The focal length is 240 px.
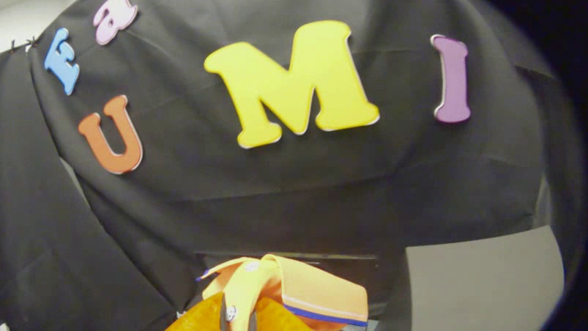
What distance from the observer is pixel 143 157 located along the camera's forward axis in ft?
2.151

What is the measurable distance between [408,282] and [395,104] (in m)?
0.452

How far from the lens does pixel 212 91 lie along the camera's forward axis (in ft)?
1.790

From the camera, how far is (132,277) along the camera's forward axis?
0.795 meters

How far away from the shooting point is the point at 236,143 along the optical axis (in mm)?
624

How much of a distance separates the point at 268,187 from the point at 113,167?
570 mm

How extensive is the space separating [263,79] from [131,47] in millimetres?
393

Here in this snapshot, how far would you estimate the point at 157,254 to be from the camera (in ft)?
2.946

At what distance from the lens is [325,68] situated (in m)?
0.502

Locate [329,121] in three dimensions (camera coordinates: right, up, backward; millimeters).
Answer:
(90, 126, -572)

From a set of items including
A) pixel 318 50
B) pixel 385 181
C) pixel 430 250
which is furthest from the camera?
pixel 385 181

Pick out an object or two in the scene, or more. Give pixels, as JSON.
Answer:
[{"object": "orange garment", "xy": [300, 288]}]

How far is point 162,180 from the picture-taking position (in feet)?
2.298

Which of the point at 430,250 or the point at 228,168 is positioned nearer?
the point at 430,250

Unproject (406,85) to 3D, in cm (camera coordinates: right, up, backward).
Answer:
(29.0, 23.6, -50.8)

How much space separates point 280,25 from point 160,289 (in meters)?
1.404

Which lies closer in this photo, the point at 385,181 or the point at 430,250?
the point at 430,250

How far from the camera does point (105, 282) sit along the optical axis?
66.8 centimetres
